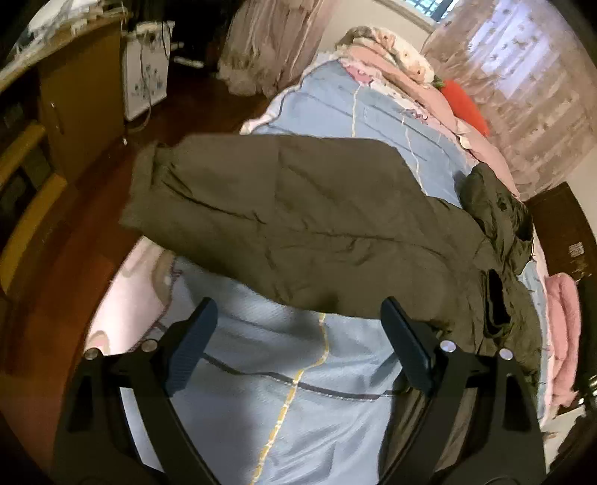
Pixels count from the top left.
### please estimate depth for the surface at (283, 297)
16.3 cm.

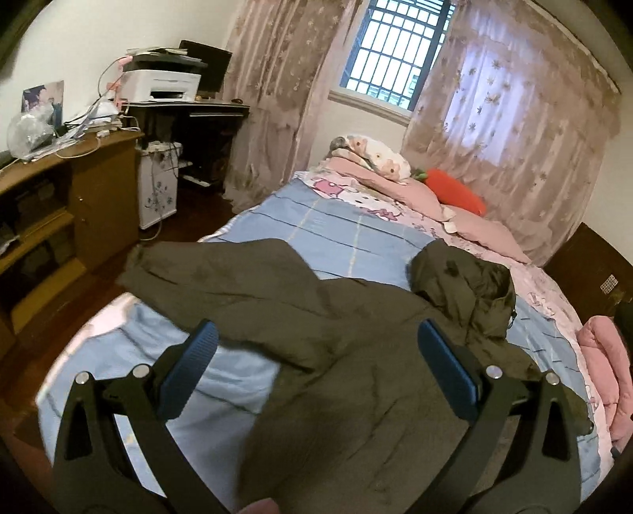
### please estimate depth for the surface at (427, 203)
117.0 cm.

